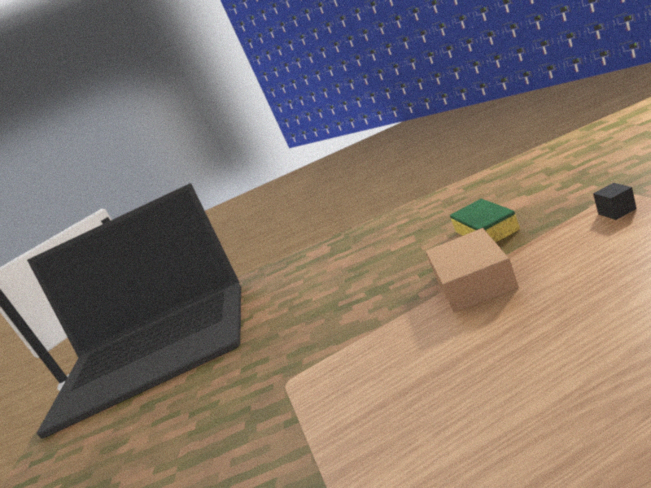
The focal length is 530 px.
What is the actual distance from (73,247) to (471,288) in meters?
0.696

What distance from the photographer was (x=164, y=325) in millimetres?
906

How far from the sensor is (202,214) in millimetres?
931

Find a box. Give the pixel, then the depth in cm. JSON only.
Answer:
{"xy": [471, 269], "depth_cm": 59.5}

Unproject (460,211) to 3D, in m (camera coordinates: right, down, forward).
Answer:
(0.198, -0.047, 0.768)

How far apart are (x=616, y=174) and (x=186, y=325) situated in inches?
27.12

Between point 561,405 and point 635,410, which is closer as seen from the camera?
point 635,410

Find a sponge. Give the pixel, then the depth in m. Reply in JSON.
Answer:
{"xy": [486, 220], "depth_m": 0.712}

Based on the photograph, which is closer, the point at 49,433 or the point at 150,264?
the point at 49,433

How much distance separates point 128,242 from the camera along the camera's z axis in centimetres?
93.1

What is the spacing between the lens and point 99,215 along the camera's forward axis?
172.4 cm

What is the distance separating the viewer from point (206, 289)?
0.942m

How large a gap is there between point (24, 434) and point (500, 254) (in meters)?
2.630

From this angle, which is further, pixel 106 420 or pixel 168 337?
pixel 168 337

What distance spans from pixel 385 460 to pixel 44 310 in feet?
4.799

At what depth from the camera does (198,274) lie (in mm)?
939

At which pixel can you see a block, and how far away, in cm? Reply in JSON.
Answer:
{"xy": [614, 201], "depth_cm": 62.9}

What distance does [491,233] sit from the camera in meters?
0.702

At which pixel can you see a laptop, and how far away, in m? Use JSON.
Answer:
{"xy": [138, 303], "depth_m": 0.940}

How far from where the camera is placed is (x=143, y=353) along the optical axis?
2.751 ft

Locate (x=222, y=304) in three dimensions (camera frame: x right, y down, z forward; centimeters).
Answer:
(-17.2, 10.2, 88.1)
